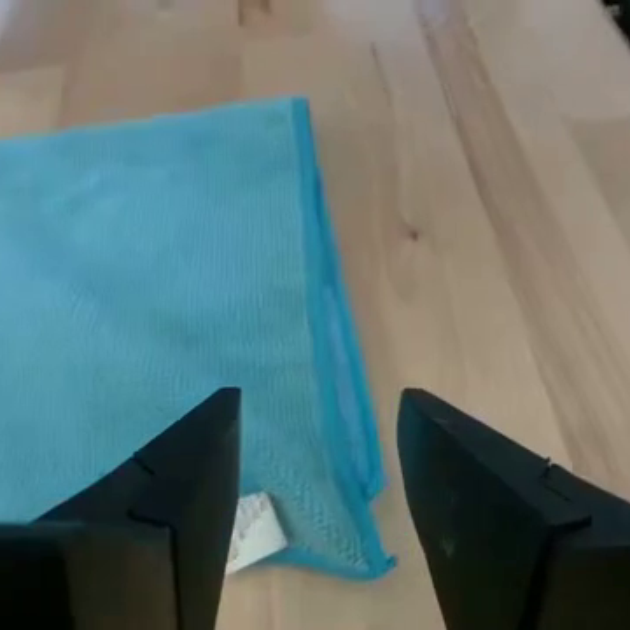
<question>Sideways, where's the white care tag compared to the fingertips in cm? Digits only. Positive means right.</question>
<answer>-1.4</answer>
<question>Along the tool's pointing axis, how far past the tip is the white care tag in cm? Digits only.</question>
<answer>3.9</answer>
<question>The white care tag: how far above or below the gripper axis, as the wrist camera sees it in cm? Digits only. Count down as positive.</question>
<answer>6.4</answer>
